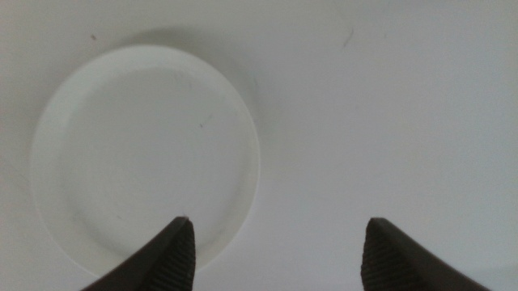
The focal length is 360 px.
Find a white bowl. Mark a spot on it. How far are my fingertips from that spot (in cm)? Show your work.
Where the fingertips would meet: pixel (276, 245), depth ~ 11.9 cm
White bowl: pixel (146, 153), depth ~ 29.4 cm
Ahead = object depth - fingertip depth = 29.4 - 11.9 = 17.5 cm
Right of the fingertips ~ -9.3 cm
Down from the fingertips ~ -2.7 cm
Distance = sqrt(ahead**2 + right**2 + down**2) = sqrt(17.5**2 + (-9.3)**2 + (-2.7)**2) = 20.0 cm
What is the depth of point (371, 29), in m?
0.273
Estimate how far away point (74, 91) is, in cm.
30.9
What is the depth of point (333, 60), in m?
0.276
